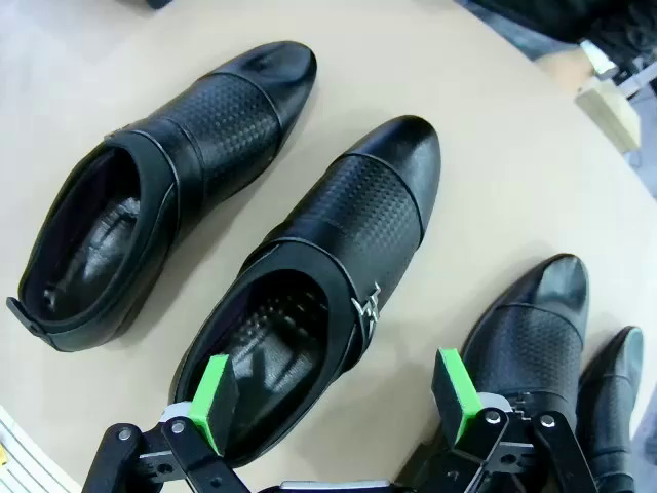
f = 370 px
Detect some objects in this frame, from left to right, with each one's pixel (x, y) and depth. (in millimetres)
- black leather shoe: [108, 234]; 186 mm
- black leather shoe: [303, 307]; 182 mm
- black leather shoe: [527, 347]; 226 mm
- black leather shoe: [609, 386]; 252 mm

